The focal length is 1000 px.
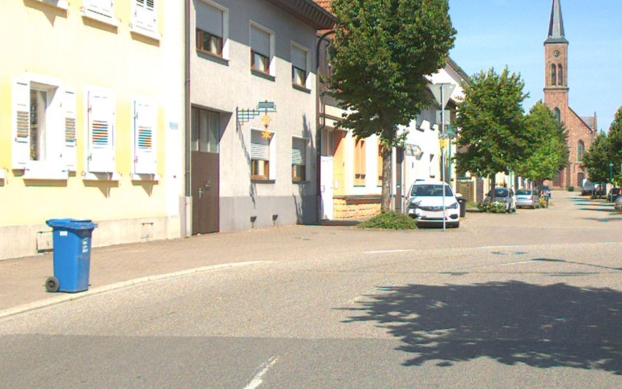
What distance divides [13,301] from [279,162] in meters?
19.3

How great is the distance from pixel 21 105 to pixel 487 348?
11700 millimetres

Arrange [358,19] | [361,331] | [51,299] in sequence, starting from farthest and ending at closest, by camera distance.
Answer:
[358,19] > [51,299] > [361,331]

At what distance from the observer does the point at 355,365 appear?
8.43 m

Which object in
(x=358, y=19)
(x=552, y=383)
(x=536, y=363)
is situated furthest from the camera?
(x=358, y=19)

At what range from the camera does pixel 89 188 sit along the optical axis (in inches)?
815

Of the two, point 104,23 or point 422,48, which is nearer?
point 104,23

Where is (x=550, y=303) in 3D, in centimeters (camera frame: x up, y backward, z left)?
(-131, -1236, -301)

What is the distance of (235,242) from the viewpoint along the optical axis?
23.8 meters

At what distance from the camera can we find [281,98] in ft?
105

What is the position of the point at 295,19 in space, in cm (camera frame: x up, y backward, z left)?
(557, -3369, 51)

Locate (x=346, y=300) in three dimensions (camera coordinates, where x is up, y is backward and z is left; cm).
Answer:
(-131, -1300, -46)

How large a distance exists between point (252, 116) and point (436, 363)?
2144 centimetres

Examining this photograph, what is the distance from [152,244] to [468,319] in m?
12.6

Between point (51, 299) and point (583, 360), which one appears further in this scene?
point (51, 299)

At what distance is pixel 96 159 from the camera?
20827mm

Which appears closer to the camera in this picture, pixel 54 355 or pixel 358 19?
pixel 54 355

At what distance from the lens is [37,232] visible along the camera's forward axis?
1884cm

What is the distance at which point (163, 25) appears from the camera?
24.1 m

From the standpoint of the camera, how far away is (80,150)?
20.4 metres

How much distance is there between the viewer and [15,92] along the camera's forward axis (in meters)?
18.2

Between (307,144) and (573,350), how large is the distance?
87.8 ft

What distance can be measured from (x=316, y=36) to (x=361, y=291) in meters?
23.2
